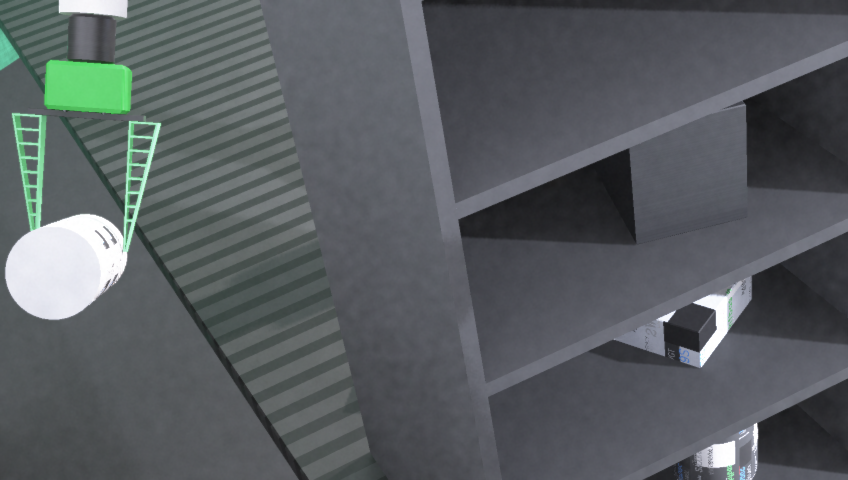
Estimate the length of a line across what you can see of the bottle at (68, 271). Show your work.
True size ≈ 7.3 cm
Edge pixels: (50, 224), (83, 308)
Size in the image = √((83 − 50)² + (308 − 224)²) = 90 px
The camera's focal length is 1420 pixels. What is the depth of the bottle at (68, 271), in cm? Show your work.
Depth = focal length × true size / size in the image = 1420 × 7.3 / 90 = 115.2 cm
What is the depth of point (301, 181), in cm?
170.1
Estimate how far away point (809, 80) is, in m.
1.060
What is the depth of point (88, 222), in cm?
124.8
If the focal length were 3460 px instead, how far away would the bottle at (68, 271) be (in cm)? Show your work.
Depth = focal length × true size / size in the image = 3460 × 7.3 / 90 = 280.6 cm
